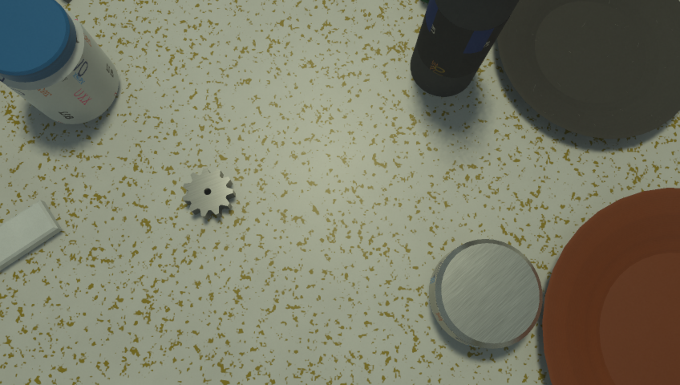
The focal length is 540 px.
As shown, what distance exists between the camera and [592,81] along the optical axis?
0.501 meters

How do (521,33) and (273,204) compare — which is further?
(521,33)

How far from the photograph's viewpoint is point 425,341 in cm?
44.5

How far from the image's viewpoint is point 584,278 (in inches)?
17.68

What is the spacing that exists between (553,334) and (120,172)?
0.387 m

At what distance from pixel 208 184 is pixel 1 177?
18.3 cm

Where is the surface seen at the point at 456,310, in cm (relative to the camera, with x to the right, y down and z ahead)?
(9.0, 9.1, 41.8)

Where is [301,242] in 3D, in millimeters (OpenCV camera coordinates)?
(-33, 43, 462)

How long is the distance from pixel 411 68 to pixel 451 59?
7.1 cm

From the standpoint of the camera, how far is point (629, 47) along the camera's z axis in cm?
51.0

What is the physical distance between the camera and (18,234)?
0.446 meters

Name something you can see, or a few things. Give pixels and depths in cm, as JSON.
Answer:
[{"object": "can", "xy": [486, 294], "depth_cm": 42.1}, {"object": "jar", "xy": [54, 62], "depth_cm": 39.5}, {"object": "gear", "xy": [206, 187], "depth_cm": 45.7}]

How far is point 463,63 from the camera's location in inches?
17.11

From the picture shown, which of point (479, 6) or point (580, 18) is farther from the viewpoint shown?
point (580, 18)

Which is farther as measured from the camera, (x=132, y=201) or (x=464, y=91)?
(x=464, y=91)

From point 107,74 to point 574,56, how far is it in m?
0.421

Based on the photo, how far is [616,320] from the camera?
0.449 m

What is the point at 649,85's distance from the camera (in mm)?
497
